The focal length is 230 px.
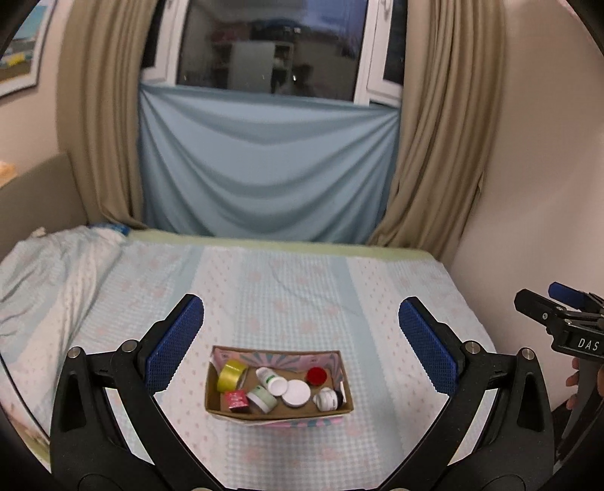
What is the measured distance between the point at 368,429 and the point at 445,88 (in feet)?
4.042

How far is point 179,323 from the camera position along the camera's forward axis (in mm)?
81

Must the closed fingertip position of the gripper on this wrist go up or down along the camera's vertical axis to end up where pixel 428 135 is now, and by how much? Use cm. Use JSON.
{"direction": "up", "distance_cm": 44.6}

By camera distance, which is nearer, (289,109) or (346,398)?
(346,398)

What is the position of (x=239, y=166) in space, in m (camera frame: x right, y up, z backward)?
(-0.288, 0.318, -1.010)

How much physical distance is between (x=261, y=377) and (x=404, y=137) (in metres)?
0.989

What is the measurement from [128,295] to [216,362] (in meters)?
0.434

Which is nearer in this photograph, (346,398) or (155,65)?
(346,398)

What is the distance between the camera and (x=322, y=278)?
2.901 ft

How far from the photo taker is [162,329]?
0.073 metres

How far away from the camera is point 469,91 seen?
0.685 meters

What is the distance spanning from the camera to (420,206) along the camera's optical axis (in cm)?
96.2

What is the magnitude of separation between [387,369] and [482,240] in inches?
30.34

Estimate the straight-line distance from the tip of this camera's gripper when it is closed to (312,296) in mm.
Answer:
692

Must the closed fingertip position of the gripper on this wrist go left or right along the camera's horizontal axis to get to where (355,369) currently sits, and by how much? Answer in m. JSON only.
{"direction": "right", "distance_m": 0.155}

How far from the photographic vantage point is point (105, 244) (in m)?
0.702

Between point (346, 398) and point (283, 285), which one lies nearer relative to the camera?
point (346, 398)

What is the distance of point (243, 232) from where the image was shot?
118.8 centimetres

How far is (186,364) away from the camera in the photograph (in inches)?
19.61

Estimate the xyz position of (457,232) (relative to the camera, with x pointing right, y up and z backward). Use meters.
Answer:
(0.824, 0.017, -1.028)

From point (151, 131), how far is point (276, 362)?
110.0 cm

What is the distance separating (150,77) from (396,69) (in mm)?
1217

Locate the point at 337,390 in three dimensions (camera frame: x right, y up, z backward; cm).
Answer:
(8.8, -38.3, -47.6)

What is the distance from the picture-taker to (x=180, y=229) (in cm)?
113.0

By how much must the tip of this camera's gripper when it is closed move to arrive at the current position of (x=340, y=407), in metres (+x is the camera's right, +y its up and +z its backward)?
(0.092, -0.369, -0.301)
